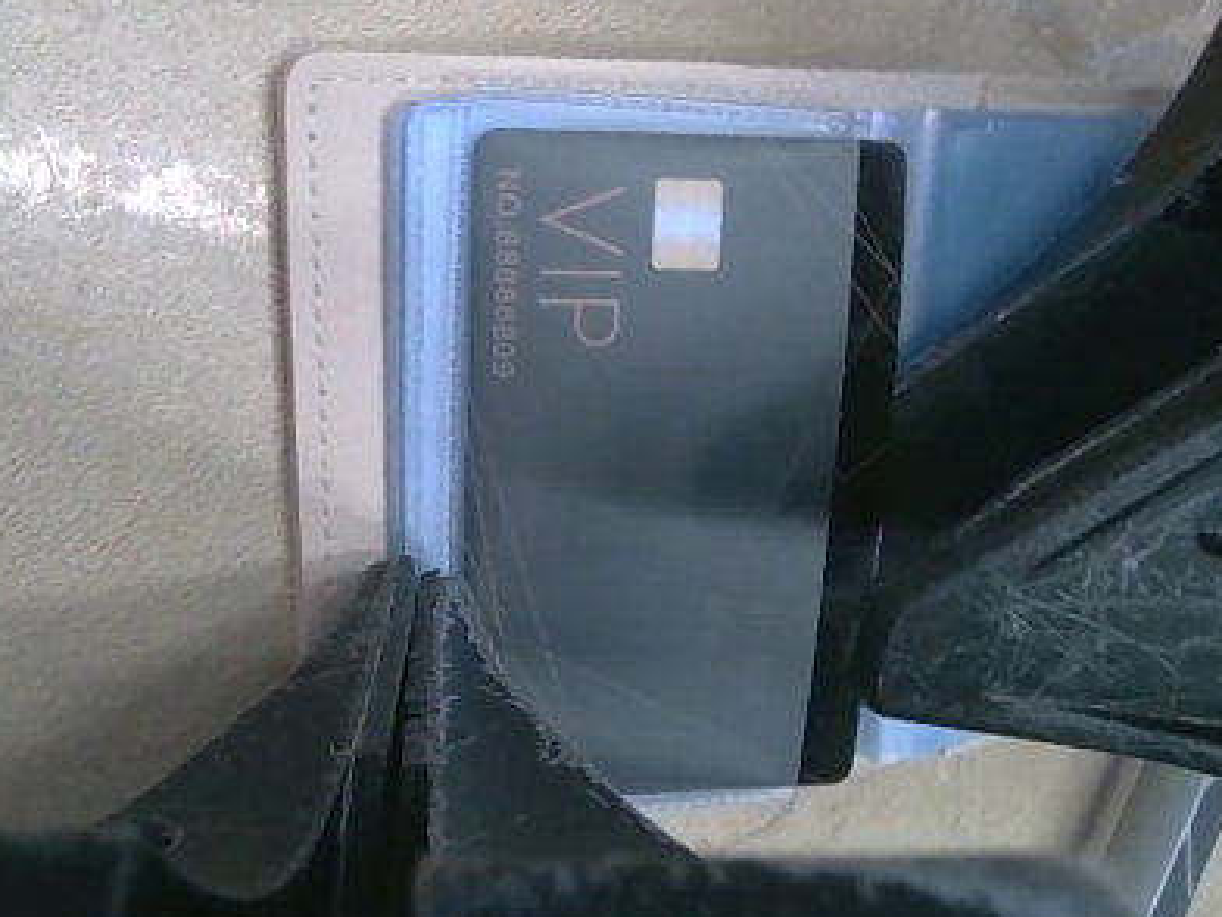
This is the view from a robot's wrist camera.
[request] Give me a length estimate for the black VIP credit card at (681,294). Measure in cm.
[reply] Around 8.7 centimetres
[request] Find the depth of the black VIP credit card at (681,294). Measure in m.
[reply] Around 0.150 metres
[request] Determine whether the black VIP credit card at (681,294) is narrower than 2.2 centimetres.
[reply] No
